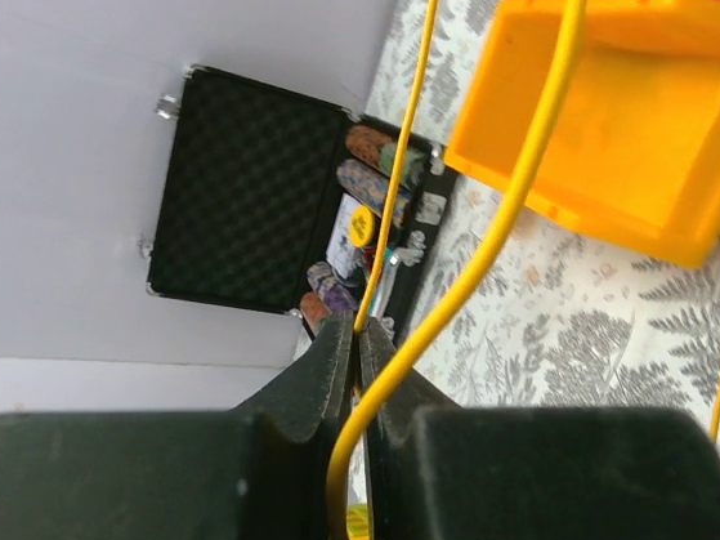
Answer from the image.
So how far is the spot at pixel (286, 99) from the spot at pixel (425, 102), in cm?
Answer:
Just about 17.5 cm.
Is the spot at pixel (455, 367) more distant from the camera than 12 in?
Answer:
Yes
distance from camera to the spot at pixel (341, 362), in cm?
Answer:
Somewhere near 10.0 cm.
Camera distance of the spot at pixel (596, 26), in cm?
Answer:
The depth is 28.9 cm.
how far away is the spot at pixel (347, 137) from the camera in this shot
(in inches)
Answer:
It's roughly 24.7 in from the lens.
